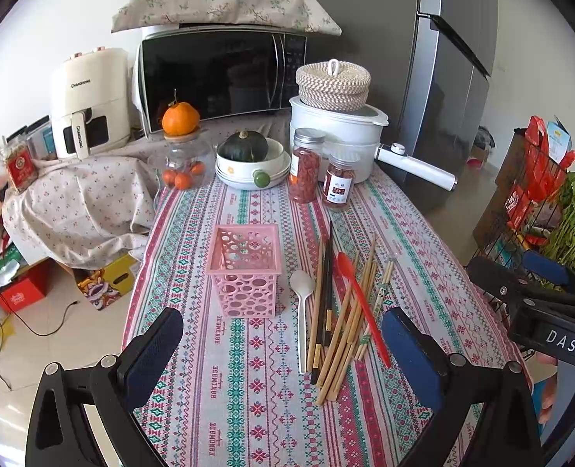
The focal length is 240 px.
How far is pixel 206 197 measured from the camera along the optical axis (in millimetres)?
485

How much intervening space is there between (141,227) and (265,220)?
0.399 m

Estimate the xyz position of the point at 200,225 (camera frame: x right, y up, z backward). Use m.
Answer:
(-0.160, 0.015, -0.420)

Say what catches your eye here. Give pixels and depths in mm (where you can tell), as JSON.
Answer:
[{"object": "long handle", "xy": [422, 168], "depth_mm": 474}, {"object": "pink perforated holder", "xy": [247, 269]}, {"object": "white spoon", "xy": [303, 309], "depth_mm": 307}, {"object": "red spoon", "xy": [363, 305], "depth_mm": 302}, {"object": "microwave", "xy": [221, 76], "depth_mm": 489}, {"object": "squash", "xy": [243, 147], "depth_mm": 466}]

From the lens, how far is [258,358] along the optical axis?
25.3 centimetres

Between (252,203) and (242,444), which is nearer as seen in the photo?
(242,444)

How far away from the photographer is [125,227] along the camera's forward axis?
566mm

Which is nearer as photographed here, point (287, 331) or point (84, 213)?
point (287, 331)

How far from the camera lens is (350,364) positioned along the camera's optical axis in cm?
25.0

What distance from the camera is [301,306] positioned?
1.016 ft

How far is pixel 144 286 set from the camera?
31.1 centimetres

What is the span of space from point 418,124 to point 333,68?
0.294 metres

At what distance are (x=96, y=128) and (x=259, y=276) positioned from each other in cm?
56.3

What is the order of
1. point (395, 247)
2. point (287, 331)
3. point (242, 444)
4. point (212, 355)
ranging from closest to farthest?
point (242, 444) < point (212, 355) < point (287, 331) < point (395, 247)

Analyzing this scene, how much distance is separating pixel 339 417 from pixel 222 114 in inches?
26.56

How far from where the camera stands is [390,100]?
0.581m

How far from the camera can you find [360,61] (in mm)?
591

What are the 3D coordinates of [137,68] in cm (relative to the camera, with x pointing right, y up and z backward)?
(-33.9, 38.1, -36.6)
